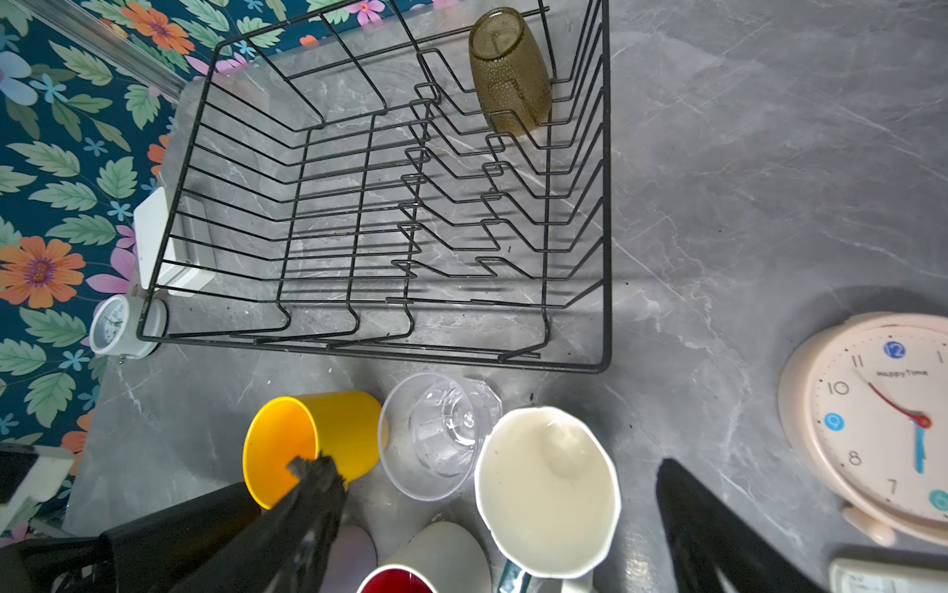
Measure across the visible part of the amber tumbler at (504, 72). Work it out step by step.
Real size ≈ 6.4 cm
Edge pixels: (474, 83), (543, 60)
Size in the image = √((543 - 474)² + (83 - 60)²) = 73 px
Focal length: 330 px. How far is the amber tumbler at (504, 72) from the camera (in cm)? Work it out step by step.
Distance from the camera = focal length · real size / size in the image = 330 · 6.4 / 73 = 28.9 cm
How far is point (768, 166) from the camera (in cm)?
28.8
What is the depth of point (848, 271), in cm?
25.5
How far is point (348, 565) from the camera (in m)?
0.291
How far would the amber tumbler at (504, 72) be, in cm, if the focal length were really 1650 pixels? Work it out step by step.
Distance from the camera = focal length · real size / size in the image = 1650 · 6.4 / 73 = 144.7 cm
